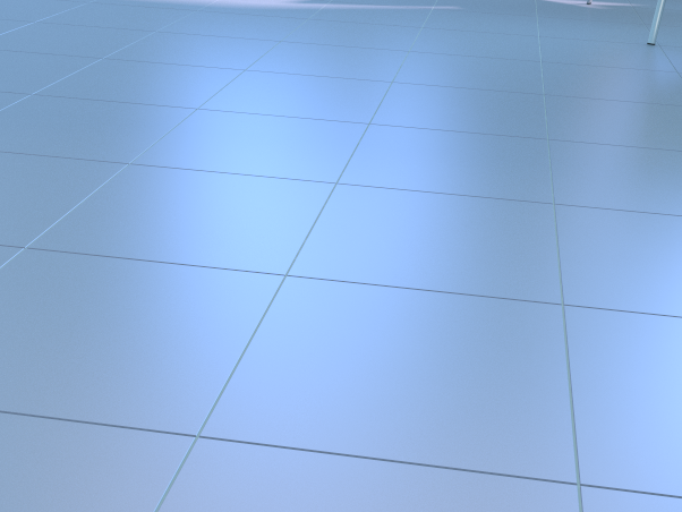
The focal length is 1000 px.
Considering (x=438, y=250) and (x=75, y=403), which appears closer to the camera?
(x=75, y=403)

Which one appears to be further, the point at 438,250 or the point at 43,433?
the point at 438,250

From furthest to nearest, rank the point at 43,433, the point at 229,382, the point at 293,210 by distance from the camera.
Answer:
the point at 293,210 → the point at 229,382 → the point at 43,433

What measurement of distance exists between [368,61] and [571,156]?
852 mm

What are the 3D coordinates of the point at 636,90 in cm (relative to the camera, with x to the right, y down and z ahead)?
(71, -40, 240)

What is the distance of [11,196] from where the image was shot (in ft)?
5.00

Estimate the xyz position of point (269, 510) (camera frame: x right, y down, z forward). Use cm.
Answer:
(-6, 21, 84)

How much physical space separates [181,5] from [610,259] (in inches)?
87.2

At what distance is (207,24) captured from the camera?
295cm

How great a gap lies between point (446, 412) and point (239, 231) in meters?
0.54

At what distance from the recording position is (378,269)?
1327 millimetres

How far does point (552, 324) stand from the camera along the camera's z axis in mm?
1194

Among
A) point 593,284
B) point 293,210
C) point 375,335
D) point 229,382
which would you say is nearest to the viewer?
point 229,382

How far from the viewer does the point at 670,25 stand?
3333 millimetres

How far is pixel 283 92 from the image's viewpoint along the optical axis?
87.3 inches

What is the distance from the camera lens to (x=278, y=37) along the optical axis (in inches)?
111

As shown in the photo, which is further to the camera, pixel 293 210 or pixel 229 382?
pixel 293 210

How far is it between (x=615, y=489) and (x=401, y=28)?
2.32 m

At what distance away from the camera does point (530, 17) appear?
3352mm

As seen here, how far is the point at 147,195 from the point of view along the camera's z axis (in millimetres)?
1556

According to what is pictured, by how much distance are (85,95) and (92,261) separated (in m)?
0.89

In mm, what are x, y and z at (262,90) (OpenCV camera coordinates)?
(-173, -366, 2230)

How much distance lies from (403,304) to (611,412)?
0.31 metres
